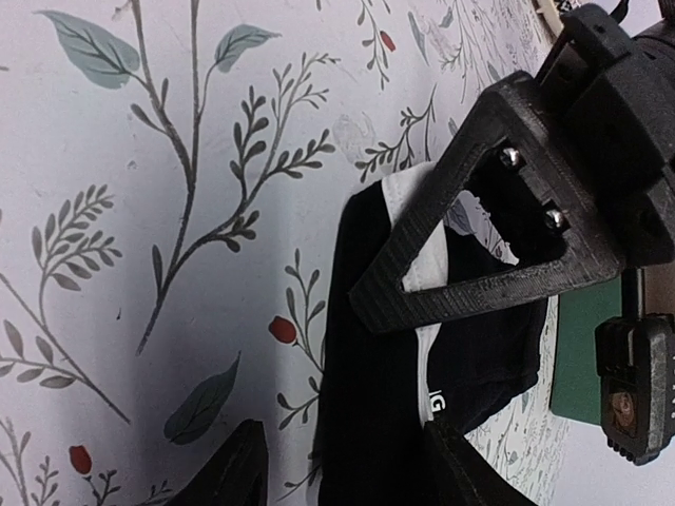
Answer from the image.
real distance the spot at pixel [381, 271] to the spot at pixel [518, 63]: 31.1 cm
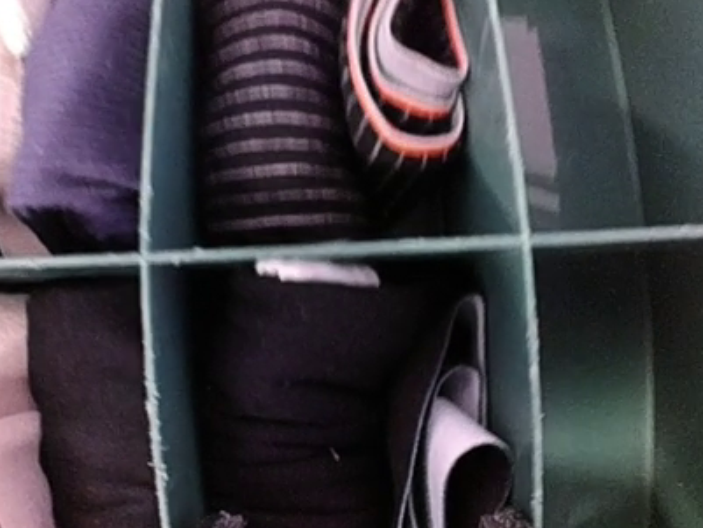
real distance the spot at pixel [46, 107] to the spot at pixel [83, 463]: 6.9 cm
